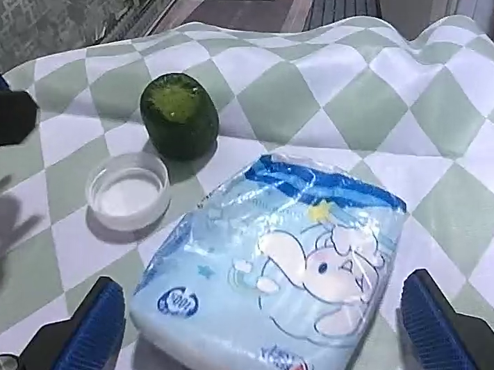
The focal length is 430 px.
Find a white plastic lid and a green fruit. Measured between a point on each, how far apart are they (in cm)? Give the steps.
White plastic lid: at (128, 192), depth ≈ 15.4 cm
Green fruit: at (180, 115), depth ≈ 15.2 cm
Difference in the image plane ≈ 3.5 cm
Depth difference = 15.4 - 15.2 = 0.2 cm
Distance = √(difference in the image plane² + depth difference²) = √(3.5² + 0.2²) = 3.5 cm
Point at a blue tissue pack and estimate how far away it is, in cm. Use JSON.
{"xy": [280, 289], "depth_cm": 11.0}
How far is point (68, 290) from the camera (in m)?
0.125
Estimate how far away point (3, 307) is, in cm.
11.8
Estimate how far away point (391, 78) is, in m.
0.174
